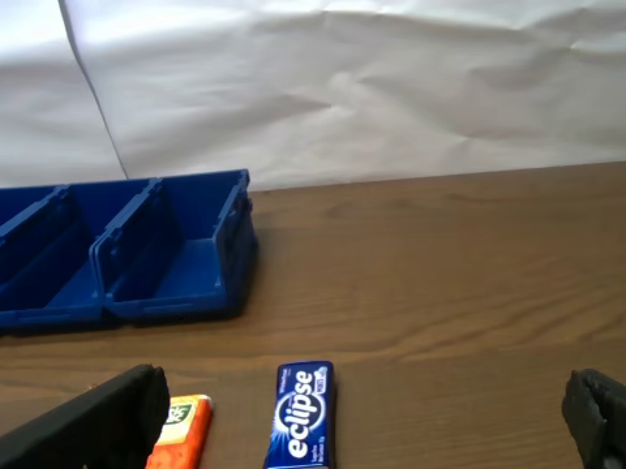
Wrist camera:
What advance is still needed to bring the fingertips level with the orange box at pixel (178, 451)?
Approximately 0.085 m.
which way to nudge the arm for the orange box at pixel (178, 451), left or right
Left.
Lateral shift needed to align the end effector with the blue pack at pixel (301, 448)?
0.040 m left.
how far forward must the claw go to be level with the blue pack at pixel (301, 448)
Approximately 0.079 m.
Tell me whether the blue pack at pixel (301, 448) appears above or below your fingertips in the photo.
Below.
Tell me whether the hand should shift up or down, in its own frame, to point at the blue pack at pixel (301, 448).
Down.
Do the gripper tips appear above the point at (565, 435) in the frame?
Yes.
